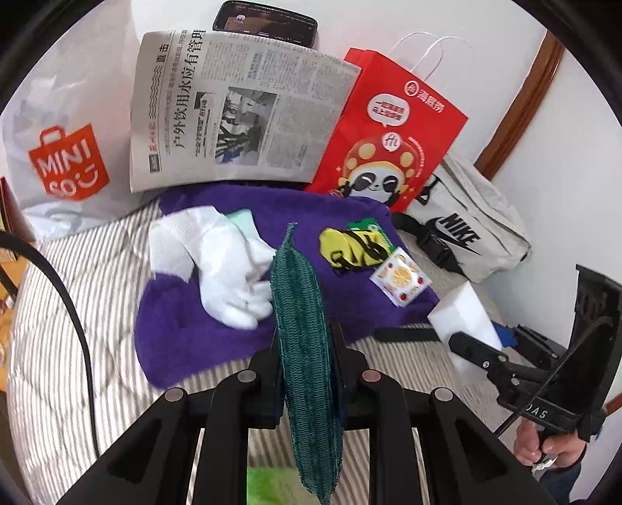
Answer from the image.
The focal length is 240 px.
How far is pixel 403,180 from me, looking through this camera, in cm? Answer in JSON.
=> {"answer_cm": 39.0}
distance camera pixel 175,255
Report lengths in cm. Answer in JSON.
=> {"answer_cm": 20.1}
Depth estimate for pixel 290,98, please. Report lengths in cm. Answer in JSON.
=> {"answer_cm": 23.9}
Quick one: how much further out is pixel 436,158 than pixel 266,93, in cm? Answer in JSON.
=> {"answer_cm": 13.7}
